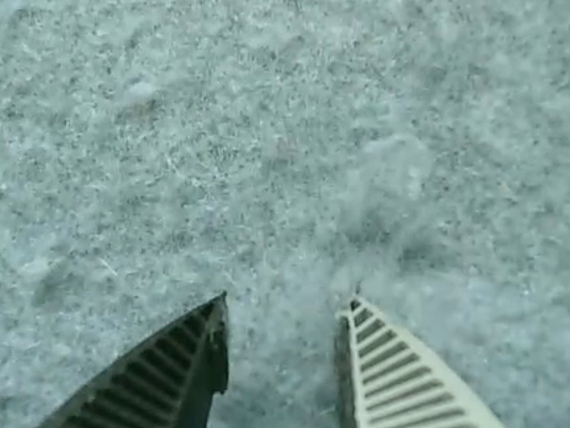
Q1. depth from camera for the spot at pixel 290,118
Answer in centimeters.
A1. Depth: 14.1 centimeters.

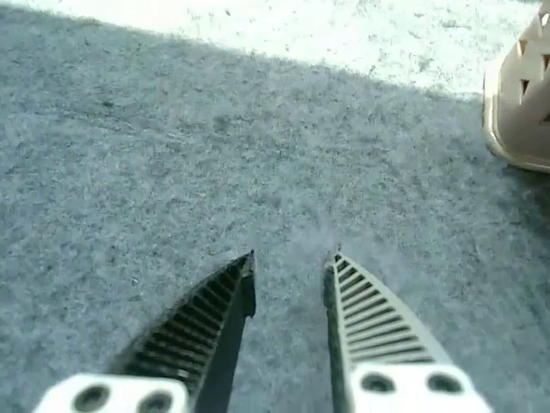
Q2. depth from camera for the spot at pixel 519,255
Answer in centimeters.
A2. Depth: 17.1 centimeters.

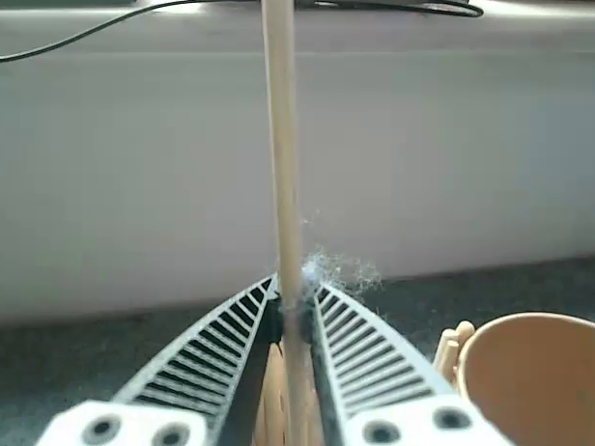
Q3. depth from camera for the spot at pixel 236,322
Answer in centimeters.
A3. Depth: 11.1 centimeters.

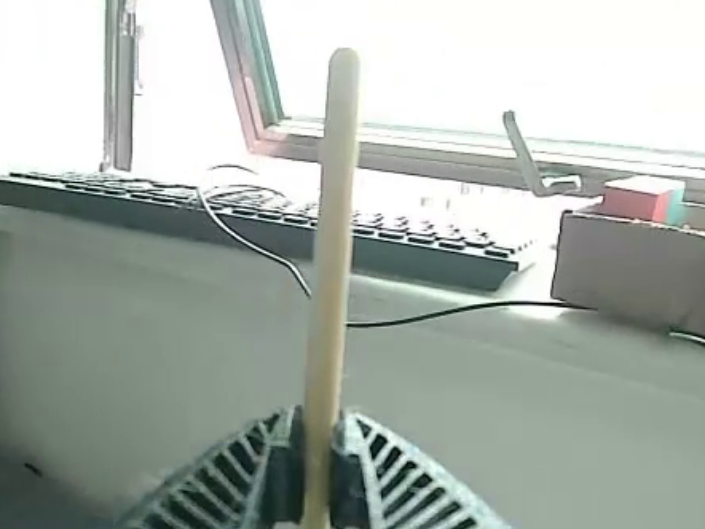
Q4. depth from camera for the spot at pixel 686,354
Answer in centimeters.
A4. Depth: 35.3 centimeters.

